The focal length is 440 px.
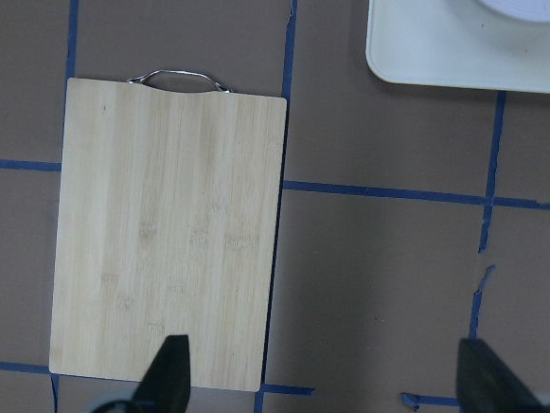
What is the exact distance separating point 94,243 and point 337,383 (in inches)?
12.64

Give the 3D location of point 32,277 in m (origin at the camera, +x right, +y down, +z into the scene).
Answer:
(-0.278, 0.081, 0.505)

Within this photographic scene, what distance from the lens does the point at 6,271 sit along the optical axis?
0.51m

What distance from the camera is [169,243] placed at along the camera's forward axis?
0.49 metres

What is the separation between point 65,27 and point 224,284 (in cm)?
33.5

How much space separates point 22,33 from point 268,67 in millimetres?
276

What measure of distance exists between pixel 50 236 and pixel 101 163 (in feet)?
0.35

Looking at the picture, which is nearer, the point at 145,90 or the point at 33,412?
the point at 145,90

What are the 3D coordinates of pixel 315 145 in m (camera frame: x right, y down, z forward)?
(0.046, -0.069, 0.495)

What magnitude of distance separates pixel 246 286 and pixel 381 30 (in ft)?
1.05

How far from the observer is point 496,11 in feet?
1.58

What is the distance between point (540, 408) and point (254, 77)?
435mm

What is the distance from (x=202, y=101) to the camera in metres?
0.48

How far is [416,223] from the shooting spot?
496 millimetres

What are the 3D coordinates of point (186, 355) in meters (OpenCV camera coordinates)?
(-0.029, 0.049, 0.145)

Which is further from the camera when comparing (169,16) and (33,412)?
(33,412)

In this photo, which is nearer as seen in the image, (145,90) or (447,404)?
(145,90)

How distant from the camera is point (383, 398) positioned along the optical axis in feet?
1.68

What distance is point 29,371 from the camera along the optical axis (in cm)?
51.4

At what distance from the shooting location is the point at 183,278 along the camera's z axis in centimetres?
49.3

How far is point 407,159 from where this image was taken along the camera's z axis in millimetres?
493
